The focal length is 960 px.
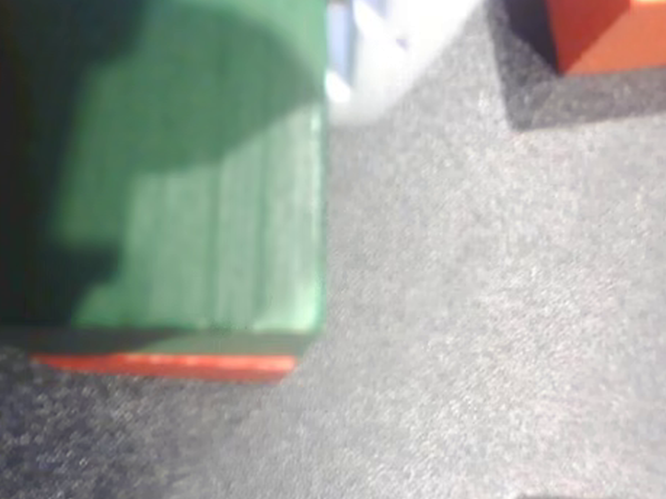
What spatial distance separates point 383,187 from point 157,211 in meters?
0.066

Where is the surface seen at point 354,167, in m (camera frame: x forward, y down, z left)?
(0.154, -0.013, -0.004)

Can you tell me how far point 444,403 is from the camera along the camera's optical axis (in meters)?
0.147

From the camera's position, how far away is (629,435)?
0.488ft

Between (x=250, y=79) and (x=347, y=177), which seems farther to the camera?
(x=347, y=177)

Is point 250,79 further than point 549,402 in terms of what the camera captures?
No

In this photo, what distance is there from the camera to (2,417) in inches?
5.52

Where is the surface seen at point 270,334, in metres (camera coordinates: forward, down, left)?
(0.095, 0.008, 0.006)

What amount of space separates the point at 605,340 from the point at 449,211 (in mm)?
33

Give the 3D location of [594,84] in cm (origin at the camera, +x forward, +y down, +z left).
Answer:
(16.3, -2.9, -4.5)

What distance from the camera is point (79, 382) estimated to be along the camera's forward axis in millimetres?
142

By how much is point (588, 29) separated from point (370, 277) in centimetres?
5.2

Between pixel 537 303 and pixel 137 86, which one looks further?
pixel 537 303

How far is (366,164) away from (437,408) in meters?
0.040

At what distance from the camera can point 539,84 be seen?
16.2cm

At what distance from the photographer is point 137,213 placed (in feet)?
0.304

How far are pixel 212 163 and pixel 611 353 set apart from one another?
0.084m

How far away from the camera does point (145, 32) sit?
0.097 metres

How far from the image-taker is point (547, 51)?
16.3 cm

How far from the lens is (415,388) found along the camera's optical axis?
0.147 m
